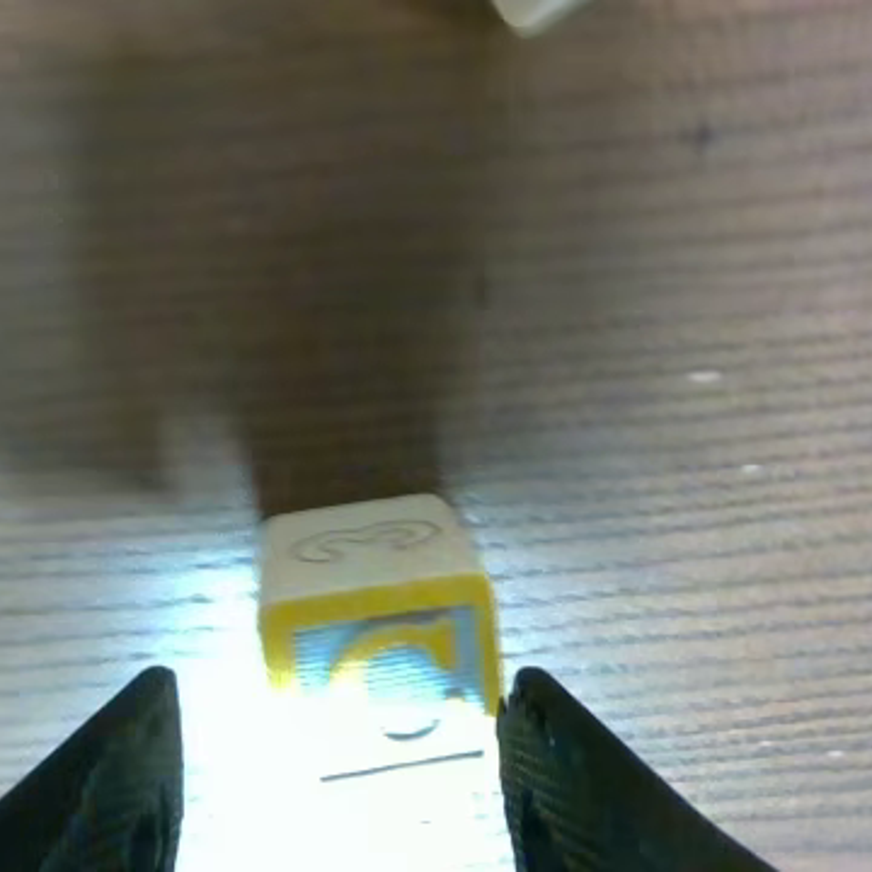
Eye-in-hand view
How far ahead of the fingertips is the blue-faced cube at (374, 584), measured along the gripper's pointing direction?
Approx. 0.6 centimetres.
